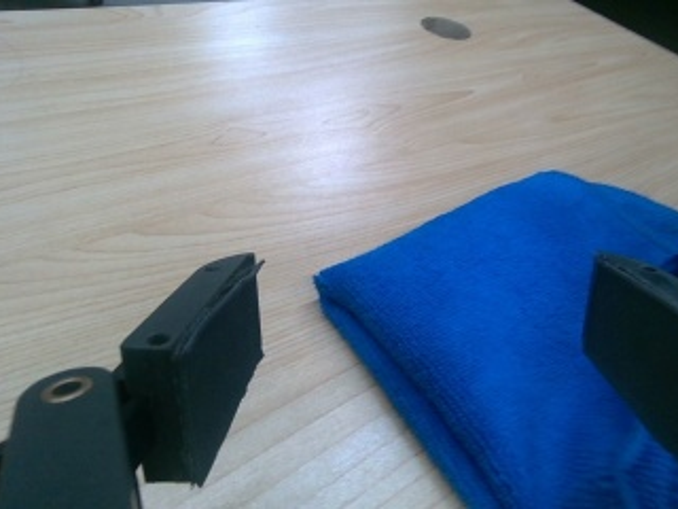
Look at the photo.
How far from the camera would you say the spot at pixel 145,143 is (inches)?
10
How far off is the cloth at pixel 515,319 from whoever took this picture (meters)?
0.18
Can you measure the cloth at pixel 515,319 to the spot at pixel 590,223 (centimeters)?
8
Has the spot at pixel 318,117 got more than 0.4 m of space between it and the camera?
no
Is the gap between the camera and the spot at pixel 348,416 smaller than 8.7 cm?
no
